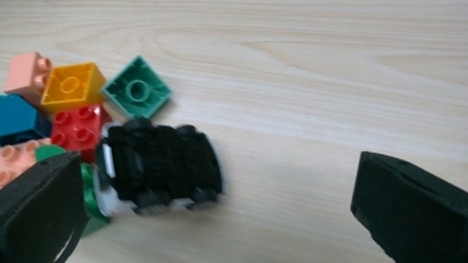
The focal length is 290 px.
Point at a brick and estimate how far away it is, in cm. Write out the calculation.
Location: (71, 85)
Opposite edges: (43, 92), (103, 78)
Size in pixels = √((103 - 43)² + (92 - 78)²) = 62 px
Actual size ≈ 4.0 cm
Depth = focal length · actual size / size in pixels = 290 · 4.0 / 62 = 18.7 cm
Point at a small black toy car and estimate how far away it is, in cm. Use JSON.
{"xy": [160, 165], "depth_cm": 12.9}
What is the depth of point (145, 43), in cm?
22.7
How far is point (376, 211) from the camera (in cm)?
8.1
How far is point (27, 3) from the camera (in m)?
0.289
